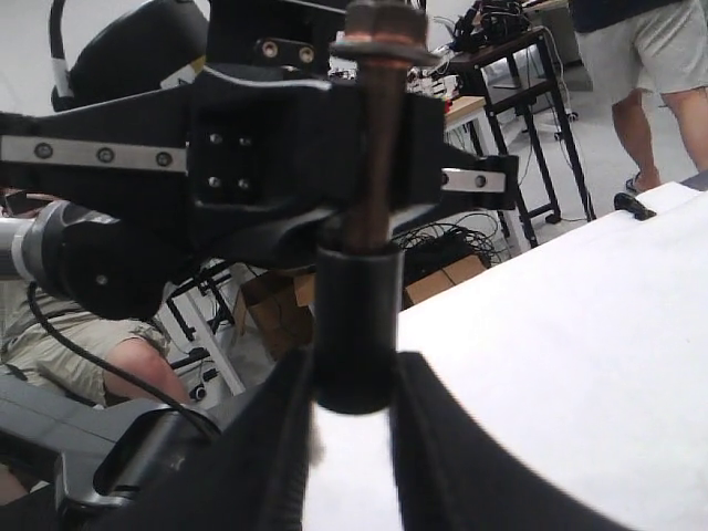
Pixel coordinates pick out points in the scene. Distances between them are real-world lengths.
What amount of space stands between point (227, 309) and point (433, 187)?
2840 mm

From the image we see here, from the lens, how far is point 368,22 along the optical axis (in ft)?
0.29

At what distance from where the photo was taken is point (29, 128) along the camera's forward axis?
147 millimetres

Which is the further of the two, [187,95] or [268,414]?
[187,95]

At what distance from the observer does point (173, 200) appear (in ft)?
0.54

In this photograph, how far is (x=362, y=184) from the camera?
100 mm

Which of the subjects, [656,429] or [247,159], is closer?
[247,159]

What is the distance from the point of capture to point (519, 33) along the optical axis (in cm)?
193.0

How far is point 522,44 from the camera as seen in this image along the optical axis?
1880mm

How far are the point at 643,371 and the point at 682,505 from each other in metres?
0.14

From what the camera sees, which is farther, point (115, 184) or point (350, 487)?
point (350, 487)

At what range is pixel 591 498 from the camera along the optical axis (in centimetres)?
38.6

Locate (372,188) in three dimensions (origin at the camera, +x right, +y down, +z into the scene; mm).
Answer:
(3, -10, 100)

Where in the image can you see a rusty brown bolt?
(374,134)

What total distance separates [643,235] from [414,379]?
658 millimetres

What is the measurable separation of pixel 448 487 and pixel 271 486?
0.02 m

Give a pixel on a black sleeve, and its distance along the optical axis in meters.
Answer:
(355,321), 0.104 meters

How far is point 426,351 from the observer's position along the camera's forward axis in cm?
62.8

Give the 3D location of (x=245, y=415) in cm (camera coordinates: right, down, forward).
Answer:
(-1.8, 2.8, 8.8)
